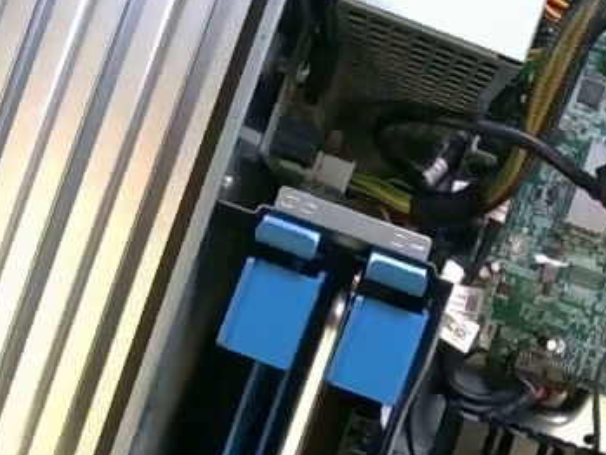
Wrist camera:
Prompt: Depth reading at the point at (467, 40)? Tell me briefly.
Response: Roughly 7.1 inches.

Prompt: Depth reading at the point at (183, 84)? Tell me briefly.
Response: Roughly 14.1 inches.

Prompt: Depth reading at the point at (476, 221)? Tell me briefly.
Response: Roughly 10.9 inches.

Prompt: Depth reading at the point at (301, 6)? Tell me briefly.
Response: Roughly 7.8 inches.

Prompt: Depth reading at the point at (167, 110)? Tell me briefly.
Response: Roughly 14.1 inches.

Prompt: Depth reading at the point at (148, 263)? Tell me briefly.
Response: Roughly 13.9 inches.

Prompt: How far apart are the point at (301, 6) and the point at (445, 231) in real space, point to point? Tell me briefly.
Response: About 5.0 inches, straight-line.

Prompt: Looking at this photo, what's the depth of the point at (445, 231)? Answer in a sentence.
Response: I'd estimate 11.4 inches.

